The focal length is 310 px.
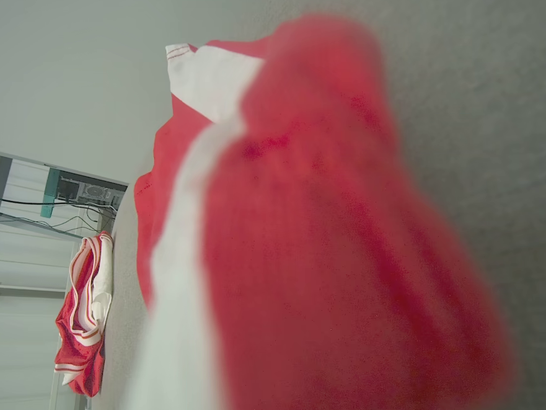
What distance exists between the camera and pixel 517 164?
71 mm

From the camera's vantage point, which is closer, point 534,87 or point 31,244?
point 534,87

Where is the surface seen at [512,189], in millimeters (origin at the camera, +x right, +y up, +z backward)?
(54, 3, -71)

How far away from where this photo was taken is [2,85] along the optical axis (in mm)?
622

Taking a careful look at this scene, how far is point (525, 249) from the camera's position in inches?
2.61

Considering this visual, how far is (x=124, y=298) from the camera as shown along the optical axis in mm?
331

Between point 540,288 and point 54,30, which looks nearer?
point 540,288

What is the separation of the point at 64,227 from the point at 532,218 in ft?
6.10

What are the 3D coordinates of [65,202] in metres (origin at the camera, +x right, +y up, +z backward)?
(-0.849, 0.009, -1.213)

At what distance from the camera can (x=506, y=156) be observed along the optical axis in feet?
0.24

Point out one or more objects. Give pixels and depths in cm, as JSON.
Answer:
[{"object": "computer box", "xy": [88, 194], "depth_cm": 127.1}]

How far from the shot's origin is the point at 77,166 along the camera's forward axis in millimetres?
925

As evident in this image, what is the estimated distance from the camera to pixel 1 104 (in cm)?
66.9

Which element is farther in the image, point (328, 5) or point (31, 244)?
point (31, 244)

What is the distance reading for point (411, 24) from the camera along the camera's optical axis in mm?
106

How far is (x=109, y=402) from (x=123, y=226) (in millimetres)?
222

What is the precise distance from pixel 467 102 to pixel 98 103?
2.606 ft

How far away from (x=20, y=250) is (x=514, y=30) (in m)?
2.21
